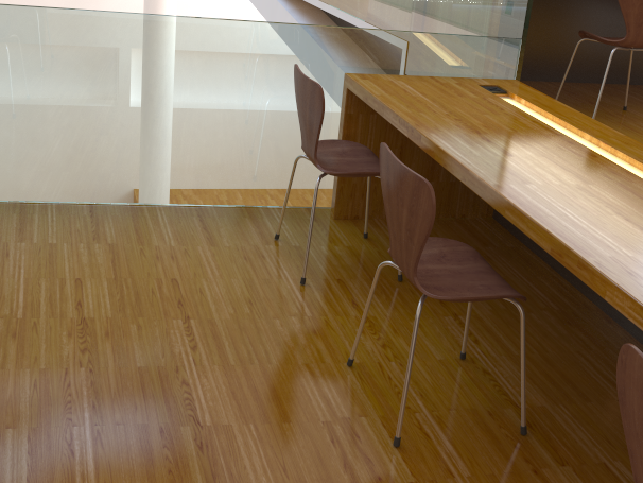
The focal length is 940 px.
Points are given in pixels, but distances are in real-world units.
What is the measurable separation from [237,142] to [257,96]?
21 cm

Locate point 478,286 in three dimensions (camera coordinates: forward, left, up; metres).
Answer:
(2.45, -0.41, -0.12)

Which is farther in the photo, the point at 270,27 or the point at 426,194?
the point at 270,27

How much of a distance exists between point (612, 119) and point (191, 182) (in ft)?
6.67

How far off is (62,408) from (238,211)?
157 centimetres

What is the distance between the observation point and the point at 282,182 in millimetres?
3913

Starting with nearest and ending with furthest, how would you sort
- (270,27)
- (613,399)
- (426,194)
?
1. (426,194)
2. (613,399)
3. (270,27)

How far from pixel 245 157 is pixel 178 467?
1823 millimetres

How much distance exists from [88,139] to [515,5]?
6.02ft

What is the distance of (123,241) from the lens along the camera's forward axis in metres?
3.48

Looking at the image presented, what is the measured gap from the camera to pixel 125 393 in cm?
252

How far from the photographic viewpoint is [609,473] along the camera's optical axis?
2.37 metres

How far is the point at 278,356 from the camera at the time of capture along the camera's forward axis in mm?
2782

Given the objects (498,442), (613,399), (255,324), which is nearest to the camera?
(498,442)

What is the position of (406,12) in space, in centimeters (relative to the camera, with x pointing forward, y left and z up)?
(489, -45, 120)

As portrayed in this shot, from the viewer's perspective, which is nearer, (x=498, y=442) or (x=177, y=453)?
(x=177, y=453)

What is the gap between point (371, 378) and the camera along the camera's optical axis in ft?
8.88

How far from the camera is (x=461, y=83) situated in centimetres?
373

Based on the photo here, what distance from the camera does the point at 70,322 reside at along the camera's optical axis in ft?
9.40

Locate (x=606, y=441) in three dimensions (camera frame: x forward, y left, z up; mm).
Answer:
(2508, -760, -532)

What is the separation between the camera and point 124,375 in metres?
2.61

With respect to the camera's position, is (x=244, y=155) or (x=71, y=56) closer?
(x=71, y=56)

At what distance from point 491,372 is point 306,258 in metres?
0.78
